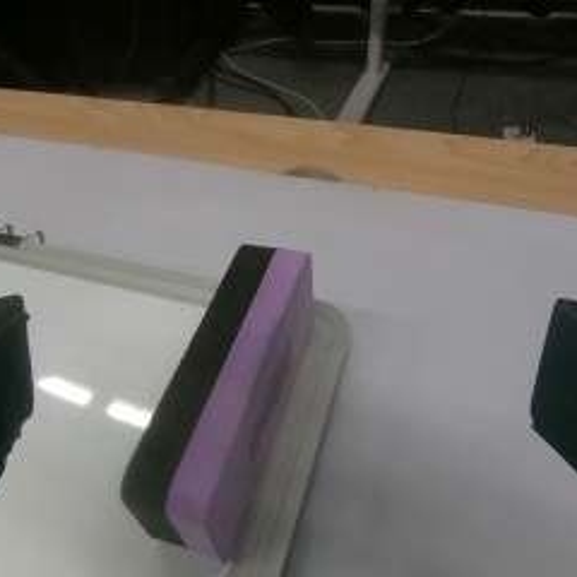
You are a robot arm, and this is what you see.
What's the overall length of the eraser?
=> 11.0 centimetres
